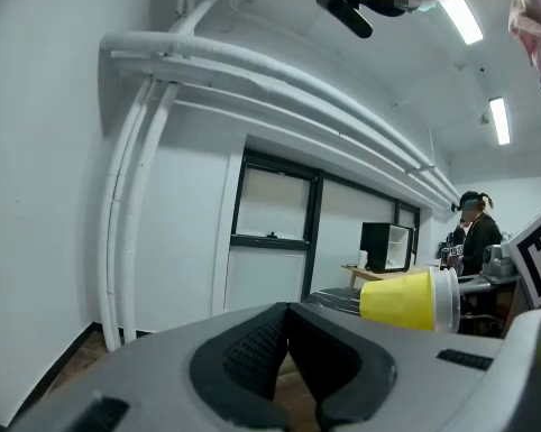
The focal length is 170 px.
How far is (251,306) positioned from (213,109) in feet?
6.202

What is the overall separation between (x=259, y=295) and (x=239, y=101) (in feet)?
6.024

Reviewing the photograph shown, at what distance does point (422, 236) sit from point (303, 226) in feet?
8.997

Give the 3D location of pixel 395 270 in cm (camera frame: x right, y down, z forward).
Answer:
(125.0, 55.4, 139.3)

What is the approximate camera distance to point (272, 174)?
1.752 m

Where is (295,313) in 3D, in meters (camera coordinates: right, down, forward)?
(0.014, 0.059, 0.092)

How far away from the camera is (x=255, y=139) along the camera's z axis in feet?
4.699

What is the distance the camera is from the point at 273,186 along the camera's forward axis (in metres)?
1.755

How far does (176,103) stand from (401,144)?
202.8 centimetres

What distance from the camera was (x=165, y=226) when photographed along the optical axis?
1.128 meters

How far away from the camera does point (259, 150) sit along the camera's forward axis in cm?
164.7

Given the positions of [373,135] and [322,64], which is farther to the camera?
[322,64]

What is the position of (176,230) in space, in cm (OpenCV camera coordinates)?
(-68.0, 10.3, 115.4)

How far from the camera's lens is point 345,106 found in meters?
1.053

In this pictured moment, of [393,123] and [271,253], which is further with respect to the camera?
[393,123]

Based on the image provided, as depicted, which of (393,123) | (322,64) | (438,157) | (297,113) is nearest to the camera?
(297,113)

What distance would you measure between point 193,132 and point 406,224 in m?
3.540

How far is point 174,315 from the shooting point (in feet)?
3.665

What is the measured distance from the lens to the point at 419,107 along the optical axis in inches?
74.54

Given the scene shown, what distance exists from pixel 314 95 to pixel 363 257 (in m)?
1.469

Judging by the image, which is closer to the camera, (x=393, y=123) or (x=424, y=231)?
(x=393, y=123)

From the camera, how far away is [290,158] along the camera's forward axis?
1732 mm

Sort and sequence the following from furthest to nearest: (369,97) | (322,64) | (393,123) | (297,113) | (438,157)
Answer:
(438,157), (393,123), (369,97), (322,64), (297,113)
